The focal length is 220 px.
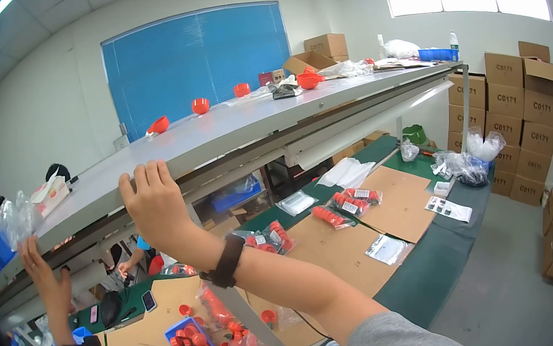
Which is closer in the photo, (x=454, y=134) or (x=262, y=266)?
(x=262, y=266)

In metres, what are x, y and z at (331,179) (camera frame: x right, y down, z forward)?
(0.420, 0.051, 1.637)

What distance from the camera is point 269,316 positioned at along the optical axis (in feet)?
2.58

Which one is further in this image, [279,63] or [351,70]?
[279,63]

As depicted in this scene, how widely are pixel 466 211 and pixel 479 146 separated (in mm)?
670

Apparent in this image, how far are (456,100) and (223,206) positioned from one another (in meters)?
2.91

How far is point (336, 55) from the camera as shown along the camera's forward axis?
2.58 m

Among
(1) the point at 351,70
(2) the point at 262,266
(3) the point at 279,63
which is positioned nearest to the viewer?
(2) the point at 262,266

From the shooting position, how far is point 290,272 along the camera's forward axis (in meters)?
0.26

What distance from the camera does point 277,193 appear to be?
2.92 metres

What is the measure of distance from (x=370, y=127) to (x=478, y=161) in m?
1.25

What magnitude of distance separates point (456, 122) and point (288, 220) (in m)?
2.27

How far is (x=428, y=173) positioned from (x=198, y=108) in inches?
61.62

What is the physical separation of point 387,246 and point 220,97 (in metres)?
2.35

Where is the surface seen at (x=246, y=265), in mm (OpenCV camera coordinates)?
(-37, 111, 245)

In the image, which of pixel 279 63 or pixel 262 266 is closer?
pixel 262 266

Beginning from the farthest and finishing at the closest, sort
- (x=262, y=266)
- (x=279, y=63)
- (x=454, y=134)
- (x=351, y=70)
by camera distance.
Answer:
1. (x=279, y=63)
2. (x=454, y=134)
3. (x=351, y=70)
4. (x=262, y=266)

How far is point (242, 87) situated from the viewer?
2.615 feet

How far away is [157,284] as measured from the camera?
3.487ft

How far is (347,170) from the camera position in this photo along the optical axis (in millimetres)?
1670

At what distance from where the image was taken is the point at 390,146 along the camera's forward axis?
178.3 centimetres

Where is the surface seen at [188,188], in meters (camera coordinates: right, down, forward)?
(-0.164, 0.028, 0.384)

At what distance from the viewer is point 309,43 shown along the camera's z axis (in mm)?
2717
